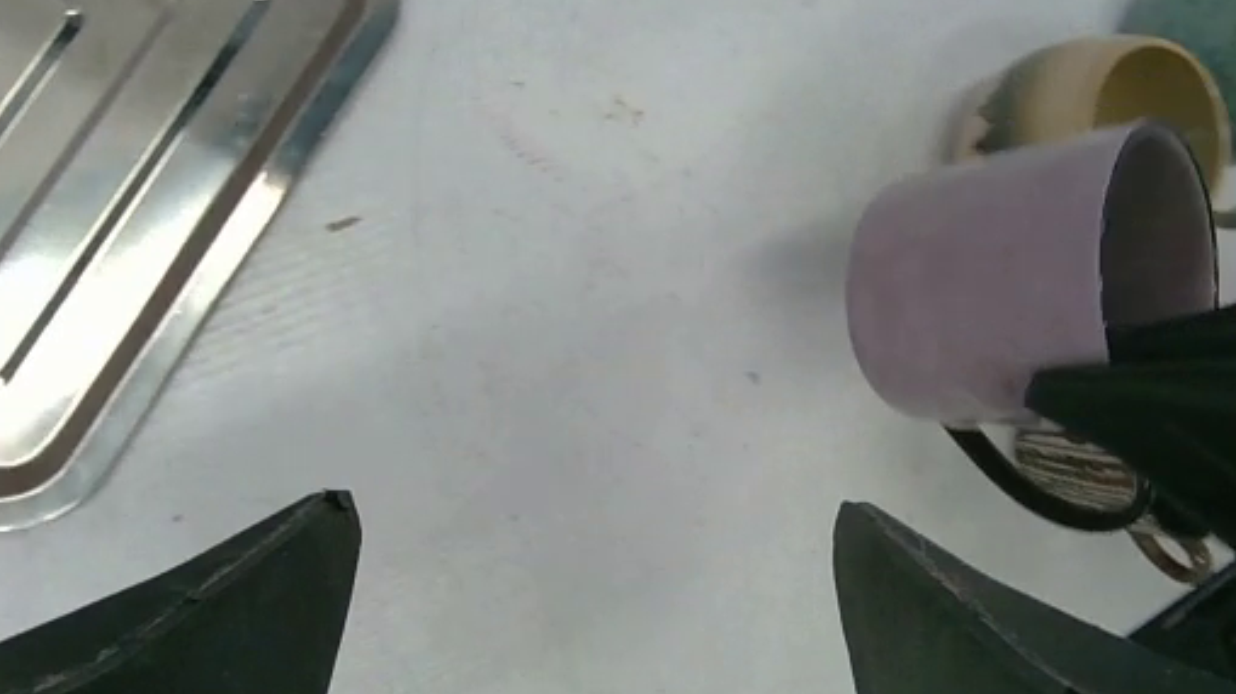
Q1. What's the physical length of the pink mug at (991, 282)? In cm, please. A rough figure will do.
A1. ~12cm

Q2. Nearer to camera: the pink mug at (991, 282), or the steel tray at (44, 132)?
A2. the pink mug

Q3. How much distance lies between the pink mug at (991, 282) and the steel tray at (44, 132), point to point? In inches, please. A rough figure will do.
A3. ~12in

